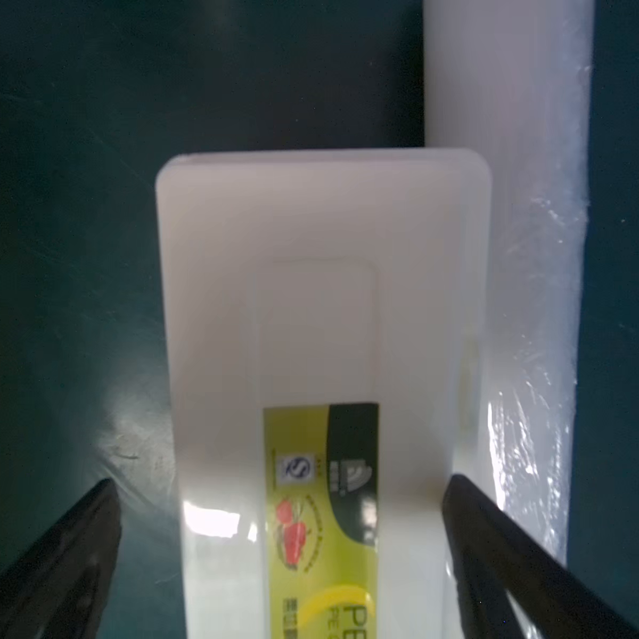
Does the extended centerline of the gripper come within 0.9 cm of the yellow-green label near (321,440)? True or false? false
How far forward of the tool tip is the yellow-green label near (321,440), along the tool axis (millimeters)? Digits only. 7
